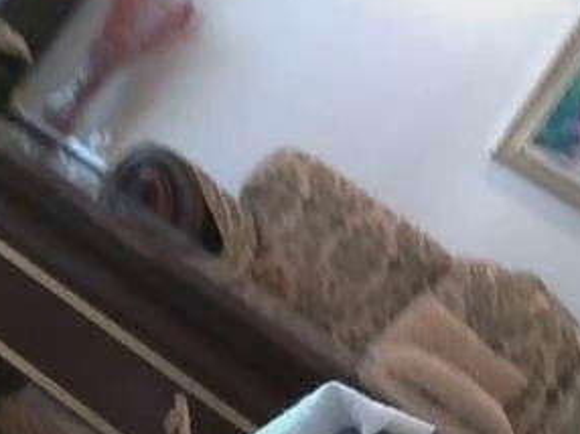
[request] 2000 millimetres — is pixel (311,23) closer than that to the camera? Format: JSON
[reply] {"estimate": false}
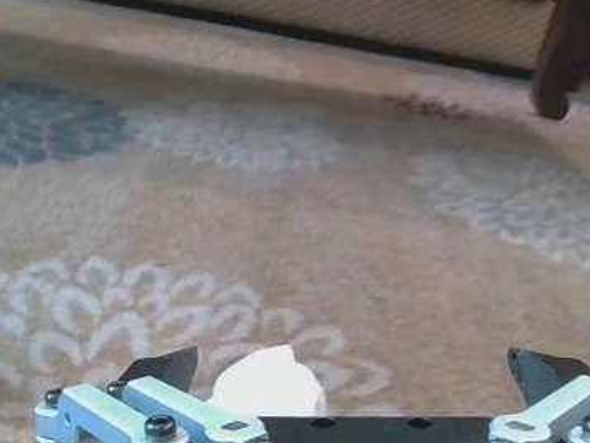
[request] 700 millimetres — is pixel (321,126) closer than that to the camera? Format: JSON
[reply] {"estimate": false}
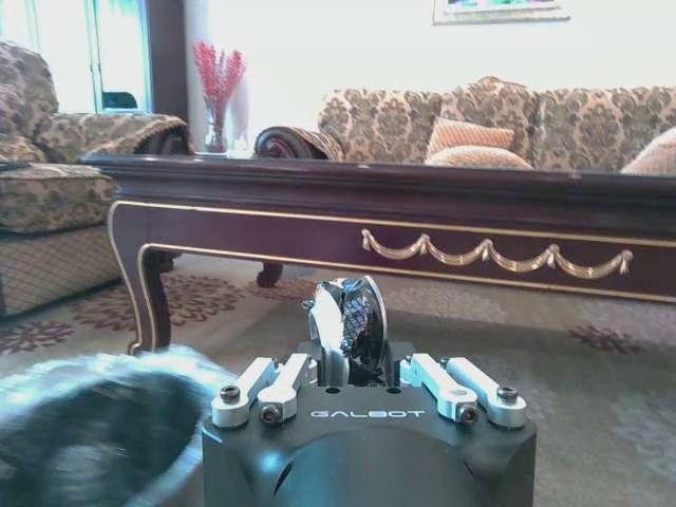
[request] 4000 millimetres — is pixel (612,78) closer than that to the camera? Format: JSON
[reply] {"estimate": true}
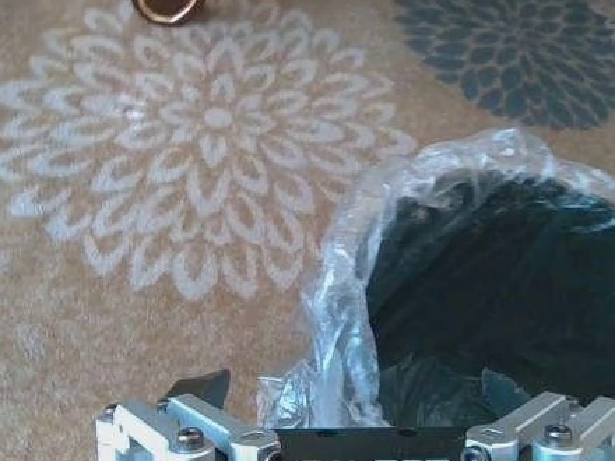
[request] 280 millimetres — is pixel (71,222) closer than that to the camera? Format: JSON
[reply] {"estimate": false}
